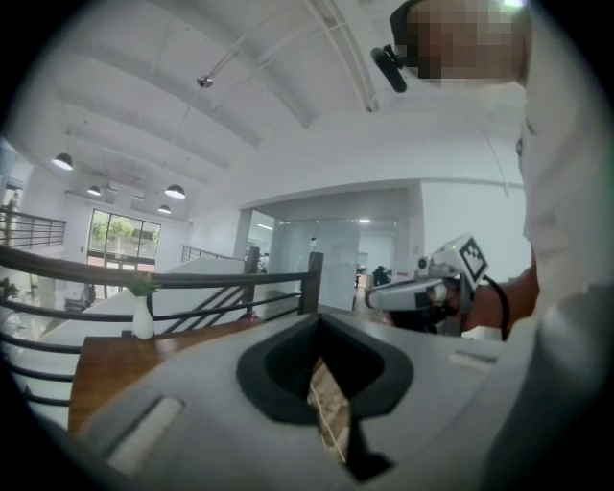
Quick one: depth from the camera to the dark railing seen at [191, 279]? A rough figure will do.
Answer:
67 cm.
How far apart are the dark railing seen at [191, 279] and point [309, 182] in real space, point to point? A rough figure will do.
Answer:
196 cm.
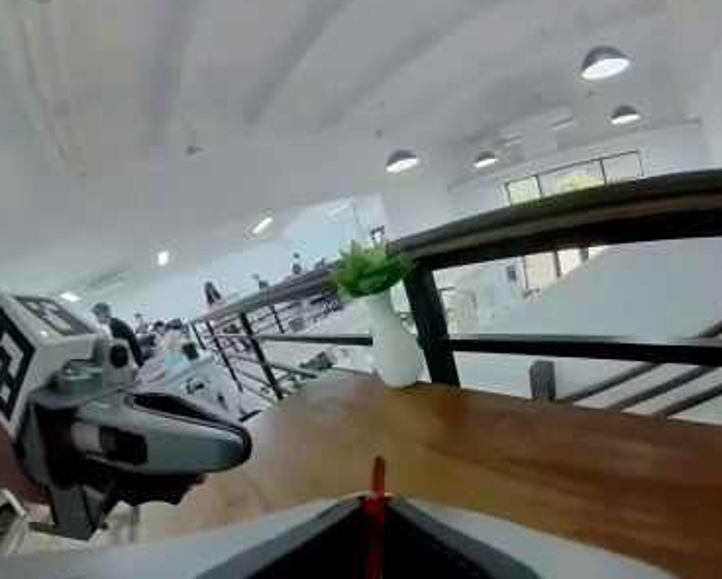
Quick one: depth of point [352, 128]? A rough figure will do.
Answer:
564 cm.
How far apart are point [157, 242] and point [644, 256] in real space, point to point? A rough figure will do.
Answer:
563 cm.
